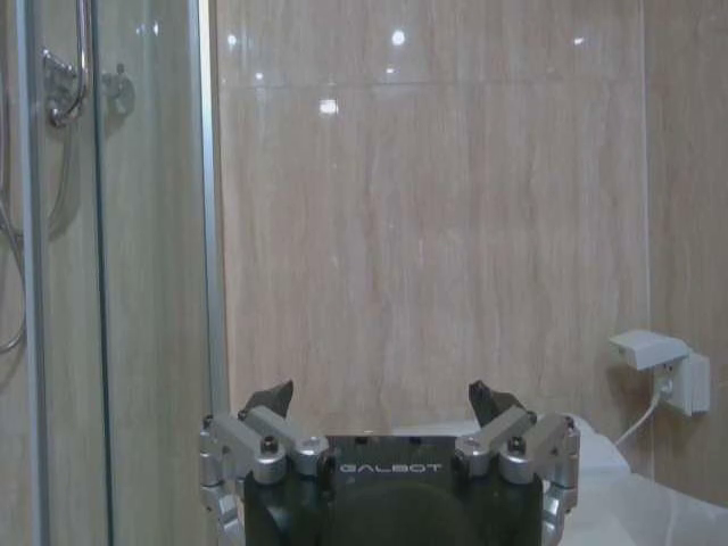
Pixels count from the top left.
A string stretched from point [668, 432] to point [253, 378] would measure 102 cm.
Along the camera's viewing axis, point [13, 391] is 88 cm out.
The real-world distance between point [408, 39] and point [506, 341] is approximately 62 cm.
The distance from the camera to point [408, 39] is 94 cm.
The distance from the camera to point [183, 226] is 85 cm.
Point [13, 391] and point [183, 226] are 51 cm apart.
